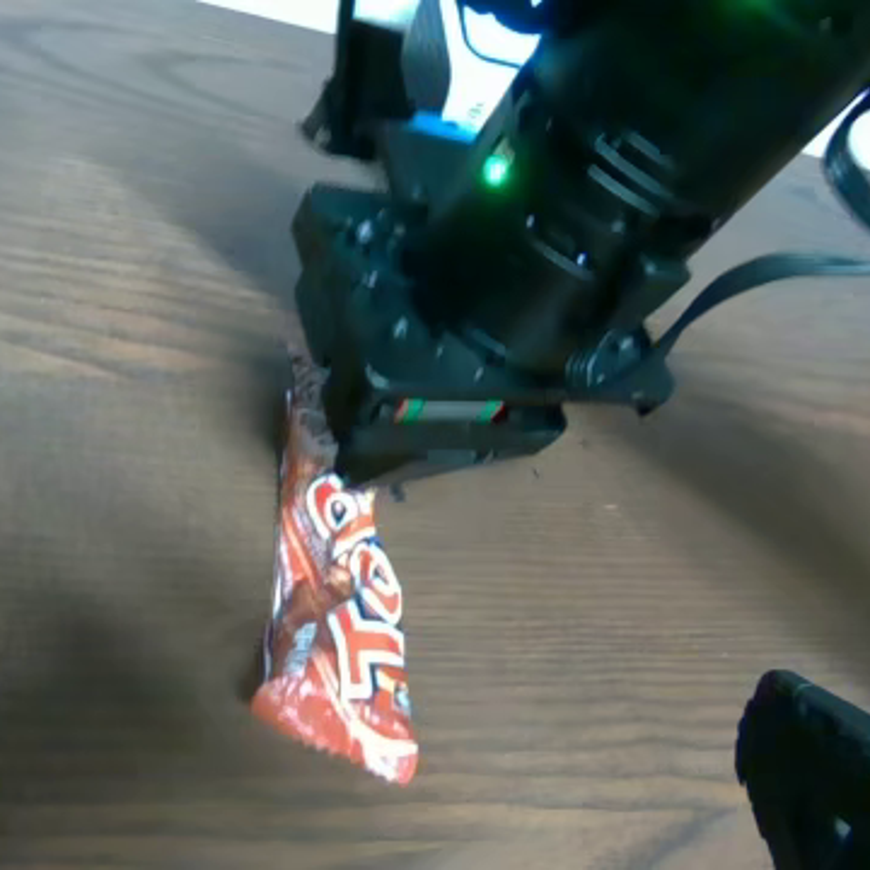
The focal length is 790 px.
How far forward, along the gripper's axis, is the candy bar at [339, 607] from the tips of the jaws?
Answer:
About 5.0 inches
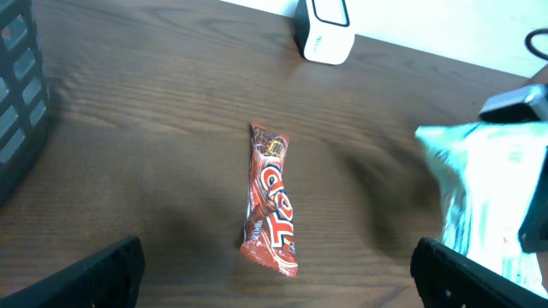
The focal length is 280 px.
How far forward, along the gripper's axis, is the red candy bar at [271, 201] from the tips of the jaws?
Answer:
About 5.6 inches
